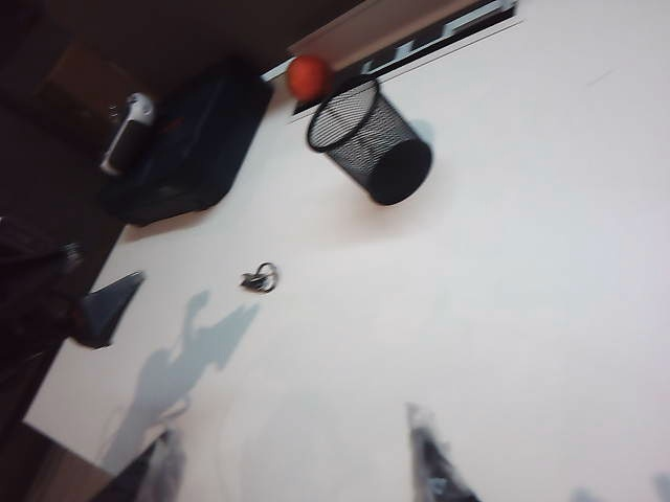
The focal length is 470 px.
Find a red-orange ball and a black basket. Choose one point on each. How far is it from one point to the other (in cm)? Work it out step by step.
Red-orange ball: pixel (308, 75), depth ≈ 71.3 cm
Black basket: pixel (357, 128), depth ≈ 41.8 cm
Difference in the image plane ≈ 16.6 cm
Depth difference = 71.3 − 41.8 = 29.5 cm
Total distance = √(difference in the image plane² + depth difference²) = √(16.6² + 29.5²) = 33.8 cm
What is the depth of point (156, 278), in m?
0.80
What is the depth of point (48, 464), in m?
2.42
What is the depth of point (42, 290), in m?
0.38
